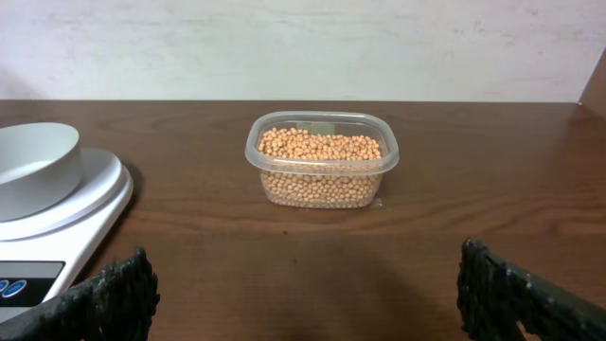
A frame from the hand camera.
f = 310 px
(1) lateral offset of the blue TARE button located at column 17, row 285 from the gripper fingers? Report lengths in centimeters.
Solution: 22.3cm left.
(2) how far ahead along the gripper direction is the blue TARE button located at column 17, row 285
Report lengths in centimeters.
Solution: 10.7cm.
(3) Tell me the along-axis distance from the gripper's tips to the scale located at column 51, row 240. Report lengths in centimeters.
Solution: 15.1cm.
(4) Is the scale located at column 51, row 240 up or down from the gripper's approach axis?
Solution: Down.
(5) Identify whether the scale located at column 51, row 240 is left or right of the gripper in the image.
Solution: Left.
